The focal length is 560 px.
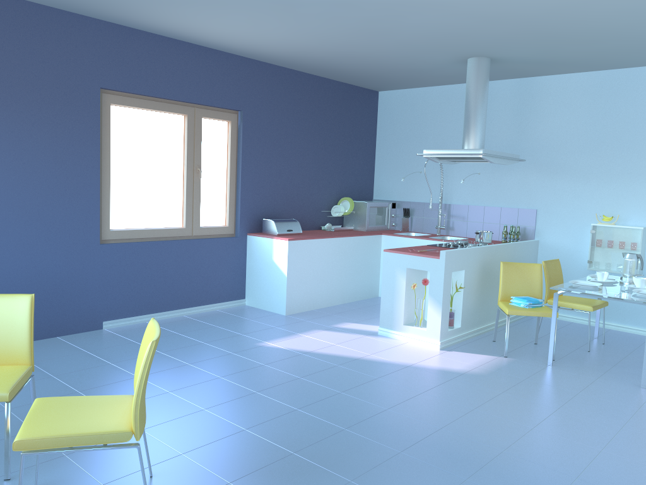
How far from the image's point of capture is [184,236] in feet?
17.3

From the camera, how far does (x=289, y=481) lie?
2.43m

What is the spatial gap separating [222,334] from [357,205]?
2.67m

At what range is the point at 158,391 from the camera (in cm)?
339

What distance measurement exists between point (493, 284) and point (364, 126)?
2.83 m

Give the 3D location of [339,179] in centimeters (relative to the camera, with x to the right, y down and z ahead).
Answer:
(19, -76, 677)

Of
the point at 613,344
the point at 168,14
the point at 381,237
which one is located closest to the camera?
the point at 168,14

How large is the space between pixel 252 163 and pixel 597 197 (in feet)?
11.3

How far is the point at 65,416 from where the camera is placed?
2.10 metres

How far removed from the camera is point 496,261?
5.17 m

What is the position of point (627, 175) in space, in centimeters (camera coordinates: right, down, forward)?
(290, -63, 532)

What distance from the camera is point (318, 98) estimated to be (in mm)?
6364

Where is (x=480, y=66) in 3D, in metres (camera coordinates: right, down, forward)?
(1.44, -1.60, 5.10)

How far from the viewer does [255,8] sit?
13.0 feet

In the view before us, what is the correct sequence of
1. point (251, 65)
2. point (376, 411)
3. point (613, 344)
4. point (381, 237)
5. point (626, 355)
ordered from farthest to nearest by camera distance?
point (381, 237), point (251, 65), point (613, 344), point (626, 355), point (376, 411)

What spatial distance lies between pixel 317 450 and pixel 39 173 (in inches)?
117

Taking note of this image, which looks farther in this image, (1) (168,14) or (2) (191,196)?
(2) (191,196)

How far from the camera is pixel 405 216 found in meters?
6.93

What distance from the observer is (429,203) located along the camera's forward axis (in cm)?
676

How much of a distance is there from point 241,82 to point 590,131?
137 inches

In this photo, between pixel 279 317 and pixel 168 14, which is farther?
pixel 279 317

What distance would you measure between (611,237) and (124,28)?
4726 mm

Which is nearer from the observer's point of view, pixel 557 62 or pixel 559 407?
pixel 559 407
